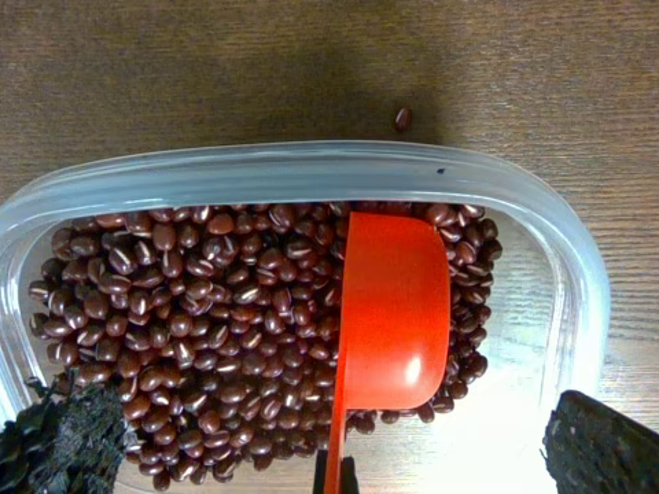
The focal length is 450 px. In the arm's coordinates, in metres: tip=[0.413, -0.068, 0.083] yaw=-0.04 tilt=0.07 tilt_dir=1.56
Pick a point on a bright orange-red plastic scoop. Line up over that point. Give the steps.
Bright orange-red plastic scoop: pixel (396, 269)
Spot straight below the gripper: (342, 358)
Offset right in the image: about 0.014 m
Offset up in the image: about 0.021 m
Image right, in the arm's axes = (cos(yaw), sin(yaw)) = (cos(-0.04), sin(-0.04)) = (0.999, -0.040)
Image up, in the arm's axes = (-sin(yaw), cos(yaw)) = (0.040, 0.999)
Move = offset right * image right + offset up * image up = 0.014 * (0.999, -0.040) + 0.021 * (0.040, 0.999) = (0.015, 0.020) m
Target = tip + move = (0.413, -0.068) + (0.015, 0.020) = (0.428, -0.048) m
Distance to move = sqrt(0.015^2 + 0.020^2) = 0.025 m
Lined up already (within 0.02 m)? 0.025 >= 0.02, so no
